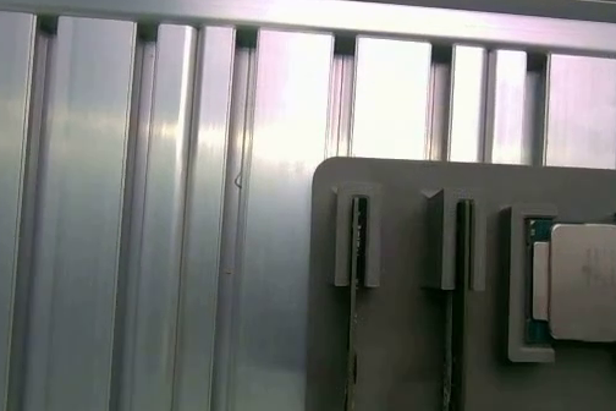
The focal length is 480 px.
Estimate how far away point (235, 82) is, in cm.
19.6
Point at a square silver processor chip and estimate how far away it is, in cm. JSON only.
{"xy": [600, 262], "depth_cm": 17.4}
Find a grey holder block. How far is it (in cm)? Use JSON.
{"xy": [516, 214], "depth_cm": 17.7}
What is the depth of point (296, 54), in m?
0.194
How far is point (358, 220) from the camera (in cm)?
16.4
